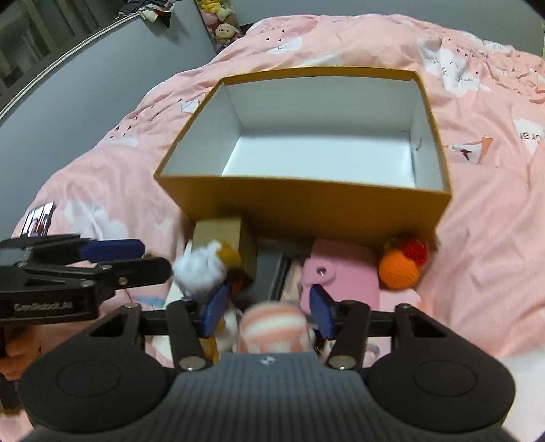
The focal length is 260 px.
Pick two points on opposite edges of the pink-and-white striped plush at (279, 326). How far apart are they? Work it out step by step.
Physical size ~ 5.0 cm
Endpoints: (238, 328), (310, 326)
Size in pixels = sqrt((310 - 238)**2 + (328 - 326)**2) = 72 px
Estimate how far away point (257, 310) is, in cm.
17.5
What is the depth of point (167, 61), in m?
1.41
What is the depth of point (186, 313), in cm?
8.4
